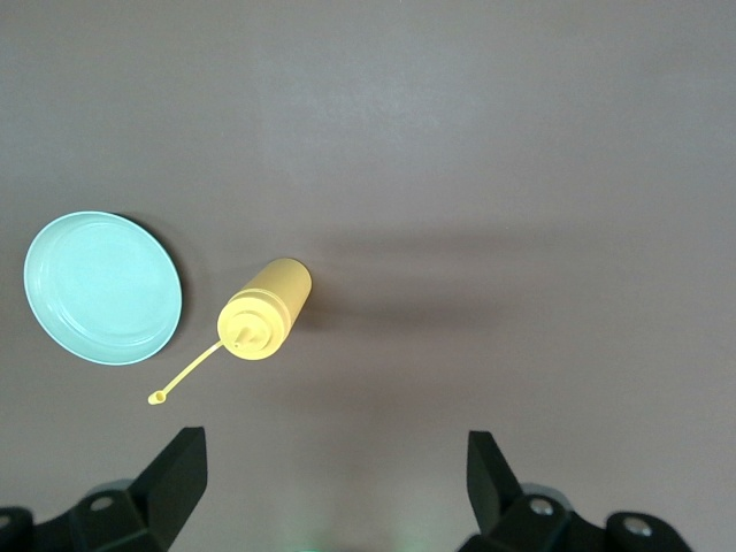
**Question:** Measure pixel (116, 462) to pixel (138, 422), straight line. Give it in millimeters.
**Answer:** Approximately 79 mm.

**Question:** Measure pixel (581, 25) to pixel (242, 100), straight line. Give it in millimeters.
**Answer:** Approximately 380 mm.

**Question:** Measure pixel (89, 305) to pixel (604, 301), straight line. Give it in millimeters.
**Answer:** Approximately 655 mm.

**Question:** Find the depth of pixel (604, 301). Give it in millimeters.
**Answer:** Somewhere near 548 mm.

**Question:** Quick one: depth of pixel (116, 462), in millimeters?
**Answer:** It's roughly 640 mm from the lens.

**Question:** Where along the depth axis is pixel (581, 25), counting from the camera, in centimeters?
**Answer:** About 47.1 cm.

